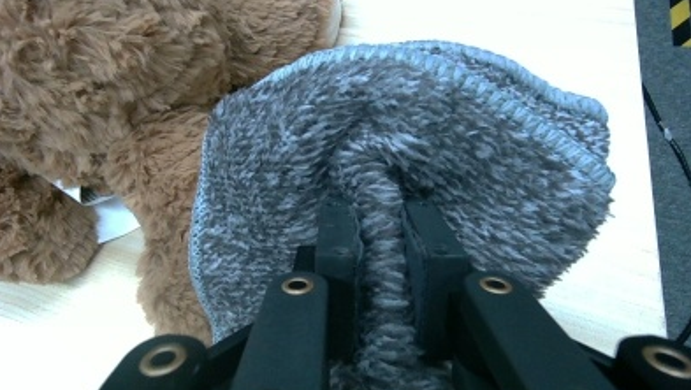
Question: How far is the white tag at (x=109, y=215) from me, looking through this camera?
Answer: 7.9 in

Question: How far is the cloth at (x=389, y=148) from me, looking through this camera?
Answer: 3.7 in

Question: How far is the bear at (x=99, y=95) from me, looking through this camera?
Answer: 6.1 in

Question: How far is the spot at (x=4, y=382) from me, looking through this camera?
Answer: 6.8 in

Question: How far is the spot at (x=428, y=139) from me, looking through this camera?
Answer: 3.7 in

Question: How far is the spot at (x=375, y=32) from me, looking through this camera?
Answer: 10.5 in

